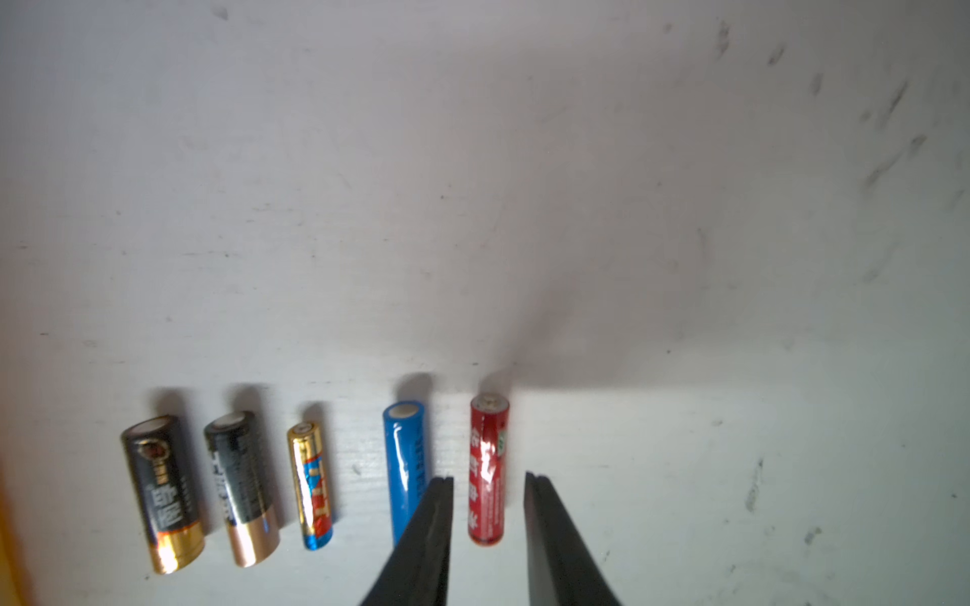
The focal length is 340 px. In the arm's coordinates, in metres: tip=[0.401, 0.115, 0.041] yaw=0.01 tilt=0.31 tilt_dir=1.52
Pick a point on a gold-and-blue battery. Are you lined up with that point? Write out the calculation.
Gold-and-blue battery: at (312, 488)
Where the gripper would land: (484, 459)
Error right in the image ≈ -0.058 m
Error up in the image ≈ -0.012 m
Image right, in the arm's axes = (cos(yaw), sin(yaw)) = (cos(0.01), sin(0.01)) = (1.000, 0.010)
Image up, in the arm's axes = (-sin(yaw), cos(yaw)) = (-0.010, 1.000)
Move = error right × image right + error up × image up = -0.058 × (1.000, 0.010) + (-0.012) × (-0.010, 1.000) = (-0.058, -0.013) m
Target = tip + move = (0.401, 0.115) + (-0.058, -0.013) = (0.343, 0.102) m
Distance to move = √((-0.058)² + (-0.013)²) = 0.059 m
Lined up (within 0.02 m)? 0.059 ≥ 0.02, so no
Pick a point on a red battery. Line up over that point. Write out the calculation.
Red battery: at (489, 446)
Where the gripper would land: (484, 459)
Error right in the image ≈ 0.001 m
Error up in the image ≈ 0.004 m
Image right, in the arm's axes = (cos(yaw), sin(yaw)) = (cos(0.01), sin(0.01)) = (1.000, 0.010)
Image up, in the arm's axes = (-sin(yaw), cos(yaw)) = (-0.010, 1.000)
Move = error right × image right + error up × image up = 0.001 × (1.000, 0.010) + 0.004 × (-0.010, 1.000) = (0.001, 0.004) m
Target = tip + move = (0.401, 0.115) + (0.001, 0.004) = (0.402, 0.119) m
Distance to move = √(0.001² + 0.004²) = 0.004 m
Already lined up (within 0.02 m)? 0.004 < 0.02, so yes
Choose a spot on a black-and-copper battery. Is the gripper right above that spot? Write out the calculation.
Black-and-copper battery: at (242, 488)
Where the gripper would land: (484, 459)
Error right in the image ≈ -0.080 m
Error up in the image ≈ -0.010 m
Image right, in the arm's axes = (cos(yaw), sin(yaw)) = (cos(0.01), sin(0.01)) = (1.000, 0.010)
Image up, in the arm's axes = (-sin(yaw), cos(yaw)) = (-0.010, 1.000)
Move = error right × image right + error up × image up = -0.080 × (1.000, 0.010) + (-0.010) × (-0.010, 1.000) = (-0.080, -0.011) m
Target = tip + move = (0.401, 0.115) + (-0.080, -0.011) = (0.321, 0.104) m
Distance to move = √((-0.080)² + (-0.011)²) = 0.081 m
Lined up (within 0.02 m)? 0.081 ≥ 0.02, so no
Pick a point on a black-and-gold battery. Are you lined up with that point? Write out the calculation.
Black-and-gold battery: at (162, 493)
Where the gripper would land: (484, 459)
Error right in the image ≈ -0.106 m
Error up in the image ≈ -0.012 m
Image right, in the arm's axes = (cos(yaw), sin(yaw)) = (cos(0.01), sin(0.01)) = (1.000, 0.010)
Image up, in the arm's axes = (-sin(yaw), cos(yaw)) = (-0.010, 1.000)
Move = error right × image right + error up × image up = -0.106 × (1.000, 0.010) + (-0.012) × (-0.010, 1.000) = (-0.106, -0.013) m
Target = tip + move = (0.401, 0.115) + (-0.106, -0.013) = (0.295, 0.102) m
Distance to move = √((-0.106)² + (-0.013)²) = 0.107 m
Lined up (within 0.02 m)? 0.107 ≥ 0.02, so no
